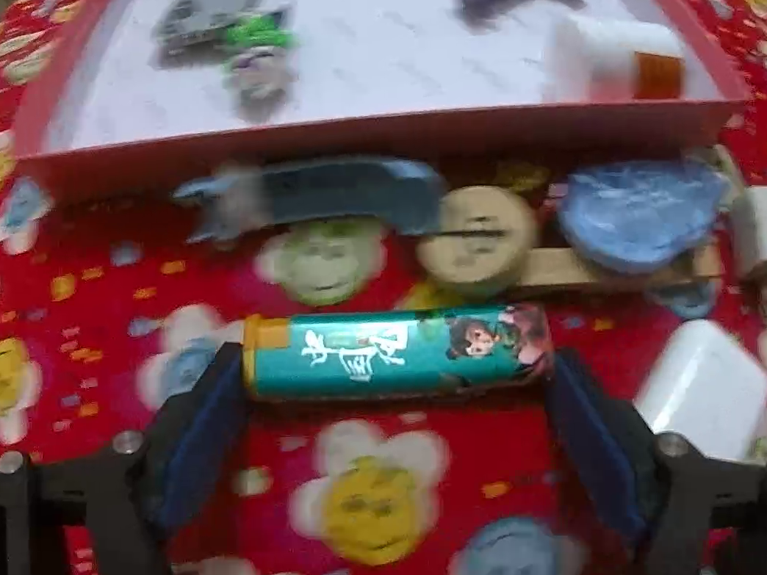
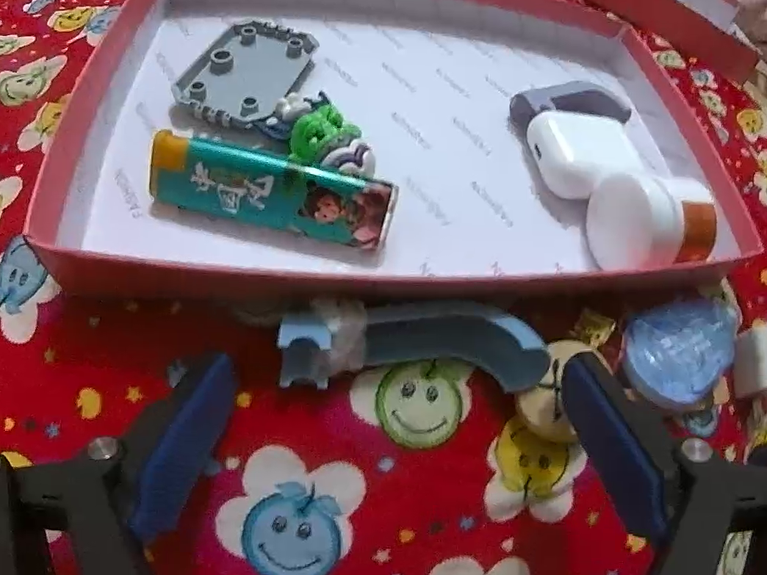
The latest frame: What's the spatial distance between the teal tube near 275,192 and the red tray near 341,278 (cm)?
4.2
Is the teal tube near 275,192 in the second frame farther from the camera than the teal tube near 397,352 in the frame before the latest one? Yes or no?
yes
